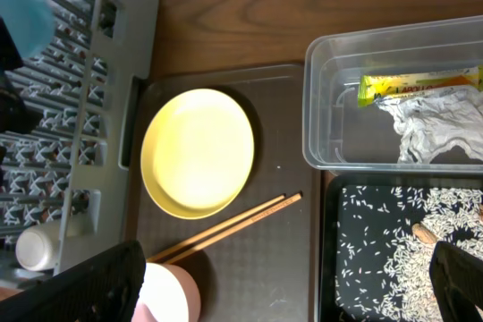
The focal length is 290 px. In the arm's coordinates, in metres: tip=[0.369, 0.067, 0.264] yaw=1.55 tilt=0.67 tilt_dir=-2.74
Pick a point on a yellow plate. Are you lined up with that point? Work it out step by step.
Yellow plate: pixel (198, 148)
Spot straight below the gripper: (355, 226)
Gap right in the picture ≈ -0.221 m
Gap up in the picture ≈ 0.107 m
Picture right, in the arm's axes = (cos(yaw), sin(yaw)) = (cos(1.55), sin(1.55)) = (0.021, 1.000)
Picture up, in the arm's axes = (-sin(yaw), cos(yaw)) = (-1.000, 0.021)
Move = gap right · picture right + gap up · picture up = -0.221 · (0.021, 1.000) + 0.107 · (-1.000, 0.021) = (-0.112, -0.219) m
Target = tip + move = (0.369, 0.067) + (-0.112, -0.219) = (0.257, -0.152) m
Distance to move = √((-0.112)² + (-0.219)²) = 0.246 m
Lined up (within 0.02 m)? 0.246 ≥ 0.02, so no
